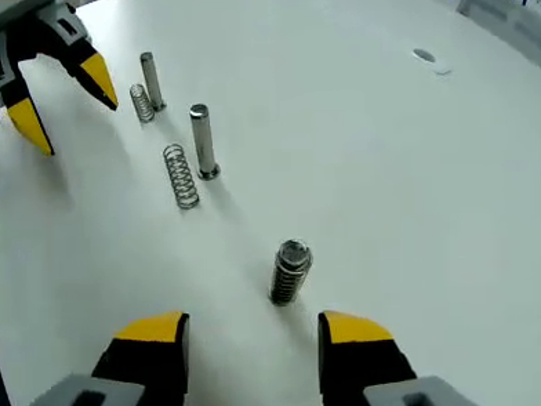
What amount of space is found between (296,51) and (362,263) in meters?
0.277

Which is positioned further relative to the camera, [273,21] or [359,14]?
[359,14]

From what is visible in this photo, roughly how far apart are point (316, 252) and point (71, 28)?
260 millimetres

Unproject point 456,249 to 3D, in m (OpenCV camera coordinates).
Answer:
(0.139, 0.037, 0.185)

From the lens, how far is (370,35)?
39.3 centimetres

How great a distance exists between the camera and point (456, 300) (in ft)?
0.531

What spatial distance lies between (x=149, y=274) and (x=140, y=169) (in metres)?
0.089

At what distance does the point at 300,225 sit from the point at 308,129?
3.83 inches

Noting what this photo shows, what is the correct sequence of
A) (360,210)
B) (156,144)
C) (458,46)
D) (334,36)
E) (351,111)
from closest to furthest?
(360,210), (156,144), (351,111), (334,36), (458,46)

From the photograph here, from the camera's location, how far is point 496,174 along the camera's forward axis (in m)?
0.232

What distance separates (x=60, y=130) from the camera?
0.235m

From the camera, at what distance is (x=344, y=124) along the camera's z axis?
0.253 meters

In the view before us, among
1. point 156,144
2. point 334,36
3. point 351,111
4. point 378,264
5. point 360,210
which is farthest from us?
point 334,36

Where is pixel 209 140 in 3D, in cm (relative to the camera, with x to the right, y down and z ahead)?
(-4.0, -4.1, 18.3)

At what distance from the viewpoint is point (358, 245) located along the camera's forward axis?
7.30 inches

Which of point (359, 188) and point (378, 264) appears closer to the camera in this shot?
point (378, 264)

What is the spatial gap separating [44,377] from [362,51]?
0.478 m

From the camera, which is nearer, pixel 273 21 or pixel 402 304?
pixel 402 304

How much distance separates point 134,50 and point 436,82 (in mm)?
420

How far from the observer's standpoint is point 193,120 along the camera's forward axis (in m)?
0.167

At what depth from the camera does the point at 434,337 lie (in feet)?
0.486

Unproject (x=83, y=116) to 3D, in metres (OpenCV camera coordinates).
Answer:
(-0.194, -0.086, 0.247)

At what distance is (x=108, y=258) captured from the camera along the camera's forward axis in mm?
168
